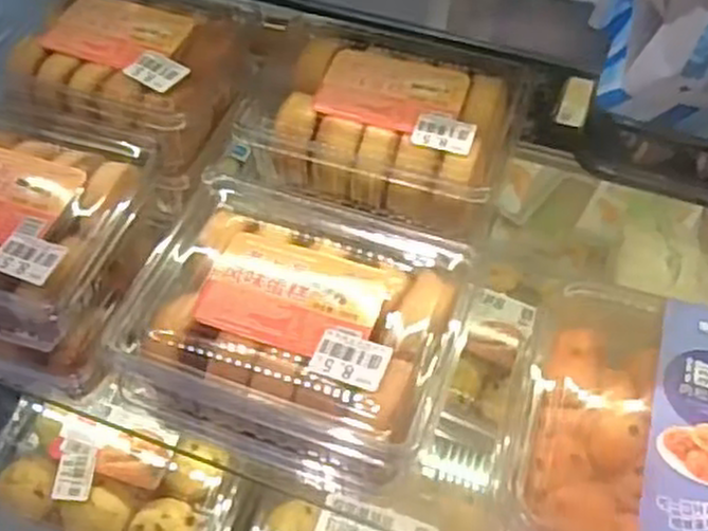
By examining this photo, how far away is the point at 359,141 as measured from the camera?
55.7 centimetres

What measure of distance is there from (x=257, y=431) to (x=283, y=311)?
0.07 metres

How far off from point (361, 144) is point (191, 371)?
19.8cm

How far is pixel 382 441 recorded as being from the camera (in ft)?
1.35

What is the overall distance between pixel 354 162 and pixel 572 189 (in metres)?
0.56

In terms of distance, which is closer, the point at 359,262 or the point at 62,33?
the point at 359,262

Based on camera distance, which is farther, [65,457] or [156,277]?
[65,457]

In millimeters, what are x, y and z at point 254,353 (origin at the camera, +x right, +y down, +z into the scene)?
(-55, 48, 450)

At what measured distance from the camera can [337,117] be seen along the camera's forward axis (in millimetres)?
561

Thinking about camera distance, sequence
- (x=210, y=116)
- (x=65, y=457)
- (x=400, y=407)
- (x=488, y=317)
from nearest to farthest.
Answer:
(x=400, y=407), (x=210, y=116), (x=65, y=457), (x=488, y=317)

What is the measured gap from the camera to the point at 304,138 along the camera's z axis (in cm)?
56.2

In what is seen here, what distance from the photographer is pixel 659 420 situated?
442 millimetres

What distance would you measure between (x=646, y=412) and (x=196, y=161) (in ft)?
1.20

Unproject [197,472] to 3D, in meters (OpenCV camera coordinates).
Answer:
(-0.130, 0.172, 0.679)

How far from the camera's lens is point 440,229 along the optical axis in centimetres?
56.4

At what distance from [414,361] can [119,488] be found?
14.85 inches

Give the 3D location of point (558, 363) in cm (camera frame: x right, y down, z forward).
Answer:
(12.0, 5.8, 49.1)

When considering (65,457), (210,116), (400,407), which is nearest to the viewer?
(400,407)

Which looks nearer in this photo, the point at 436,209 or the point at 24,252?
the point at 24,252

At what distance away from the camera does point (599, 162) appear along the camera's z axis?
71.2 centimetres

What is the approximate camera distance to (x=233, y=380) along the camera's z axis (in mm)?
452

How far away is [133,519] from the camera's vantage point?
0.68 metres

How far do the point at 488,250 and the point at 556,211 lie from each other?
12.0cm
